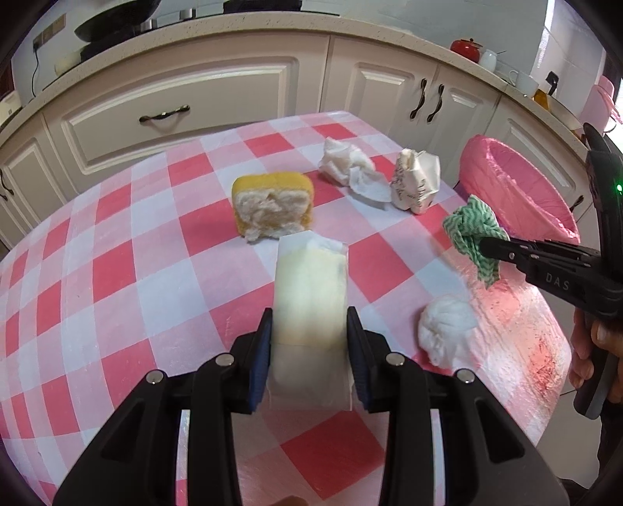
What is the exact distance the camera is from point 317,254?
125 millimetres

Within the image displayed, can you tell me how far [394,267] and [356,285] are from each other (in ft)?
0.14

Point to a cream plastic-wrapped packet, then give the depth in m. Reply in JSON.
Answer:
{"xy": [309, 280], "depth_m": 0.117}

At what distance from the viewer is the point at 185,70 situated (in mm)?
335

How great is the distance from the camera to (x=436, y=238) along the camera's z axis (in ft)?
0.79

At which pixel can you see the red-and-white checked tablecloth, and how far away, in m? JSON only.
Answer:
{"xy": [116, 272], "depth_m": 0.177}

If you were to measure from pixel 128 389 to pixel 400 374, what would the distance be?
18.9cm

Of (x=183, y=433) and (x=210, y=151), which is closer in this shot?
(x=183, y=433)

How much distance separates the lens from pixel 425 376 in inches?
2.54

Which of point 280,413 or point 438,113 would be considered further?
point 438,113

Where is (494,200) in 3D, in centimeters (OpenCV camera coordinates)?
(25.0, -7.6, 24.9)

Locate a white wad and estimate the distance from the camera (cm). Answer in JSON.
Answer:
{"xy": [444, 331], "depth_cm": 14.0}

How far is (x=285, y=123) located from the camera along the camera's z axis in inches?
13.85

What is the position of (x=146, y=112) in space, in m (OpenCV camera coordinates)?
(-0.372, -0.327, 0.378)

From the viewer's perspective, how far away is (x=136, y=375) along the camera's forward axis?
0.13 meters

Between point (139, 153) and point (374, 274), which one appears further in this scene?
point (139, 153)

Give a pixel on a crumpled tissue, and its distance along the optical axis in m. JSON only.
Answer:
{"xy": [350, 167], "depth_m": 0.244}

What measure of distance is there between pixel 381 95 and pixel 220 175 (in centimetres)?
47.4

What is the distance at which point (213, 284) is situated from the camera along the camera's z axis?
18.4 centimetres

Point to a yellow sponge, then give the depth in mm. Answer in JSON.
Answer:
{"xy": [272, 206], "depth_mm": 177}

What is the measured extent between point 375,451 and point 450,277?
174mm

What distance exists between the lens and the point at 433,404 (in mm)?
62

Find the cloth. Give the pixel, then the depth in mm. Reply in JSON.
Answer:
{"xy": [472, 230], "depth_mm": 174}
